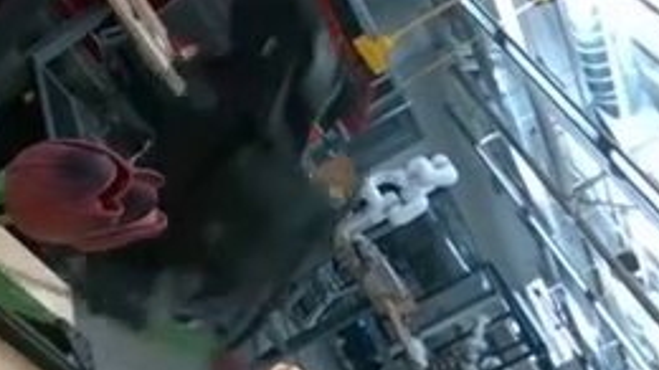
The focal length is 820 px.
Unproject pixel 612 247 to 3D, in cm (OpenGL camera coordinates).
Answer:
(183.7, -43.8, -587.1)

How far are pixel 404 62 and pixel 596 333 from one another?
2.28 metres

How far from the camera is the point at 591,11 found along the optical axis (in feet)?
17.94

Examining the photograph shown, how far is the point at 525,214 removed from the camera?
6.04 meters

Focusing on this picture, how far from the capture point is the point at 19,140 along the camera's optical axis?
2.37m

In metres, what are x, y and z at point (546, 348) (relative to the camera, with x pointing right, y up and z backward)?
(1.477, -1.152, -5.965)

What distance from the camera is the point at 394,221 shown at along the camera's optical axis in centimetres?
408.9

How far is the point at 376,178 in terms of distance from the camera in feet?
13.43

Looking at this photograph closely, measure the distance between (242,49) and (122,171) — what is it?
265 millimetres

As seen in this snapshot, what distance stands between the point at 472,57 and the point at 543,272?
156.4 cm

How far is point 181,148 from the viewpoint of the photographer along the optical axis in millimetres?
515

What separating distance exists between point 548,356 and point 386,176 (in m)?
2.55

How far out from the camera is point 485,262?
600.7cm

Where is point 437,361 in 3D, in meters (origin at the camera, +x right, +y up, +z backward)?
(0.751, -1.267, -5.986)

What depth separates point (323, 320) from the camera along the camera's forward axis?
4508 millimetres

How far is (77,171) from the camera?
26.5cm
